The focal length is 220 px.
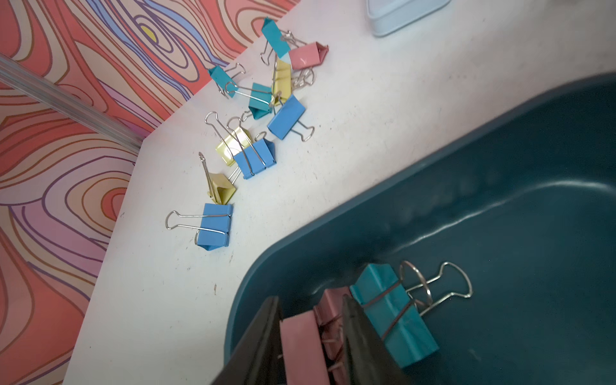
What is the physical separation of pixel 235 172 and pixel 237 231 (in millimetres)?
89

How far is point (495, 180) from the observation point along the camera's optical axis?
0.418ft

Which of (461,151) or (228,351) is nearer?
(461,151)

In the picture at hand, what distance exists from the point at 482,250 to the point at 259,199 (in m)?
0.215

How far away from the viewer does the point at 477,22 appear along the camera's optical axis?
0.205m

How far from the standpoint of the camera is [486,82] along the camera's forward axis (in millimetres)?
178

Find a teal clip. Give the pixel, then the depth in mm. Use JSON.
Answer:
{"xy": [393, 313], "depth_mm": 125}

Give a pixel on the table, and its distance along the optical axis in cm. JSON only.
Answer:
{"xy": [366, 116], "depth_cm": 22.9}

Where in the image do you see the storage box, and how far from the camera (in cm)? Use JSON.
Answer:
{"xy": [433, 187], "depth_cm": 12.0}

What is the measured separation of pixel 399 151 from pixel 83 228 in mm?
629

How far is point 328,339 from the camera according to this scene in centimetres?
13.2

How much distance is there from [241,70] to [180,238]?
0.331 meters

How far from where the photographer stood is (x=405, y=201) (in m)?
0.123

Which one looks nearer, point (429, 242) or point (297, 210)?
point (429, 242)

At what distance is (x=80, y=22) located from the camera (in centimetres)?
43.5

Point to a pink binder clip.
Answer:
[300,347]

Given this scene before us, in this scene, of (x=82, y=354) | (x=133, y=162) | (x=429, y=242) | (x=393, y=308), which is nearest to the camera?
(x=393, y=308)

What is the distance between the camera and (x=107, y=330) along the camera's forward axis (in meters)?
0.317

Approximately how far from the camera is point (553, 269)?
11.6 cm

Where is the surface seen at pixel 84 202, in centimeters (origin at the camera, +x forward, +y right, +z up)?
(47.8, -49.8, -2.9)

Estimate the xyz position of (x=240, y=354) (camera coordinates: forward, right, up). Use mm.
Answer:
(64, -20, -46)

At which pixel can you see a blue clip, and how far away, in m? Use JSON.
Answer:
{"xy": [214, 224], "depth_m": 0.263}
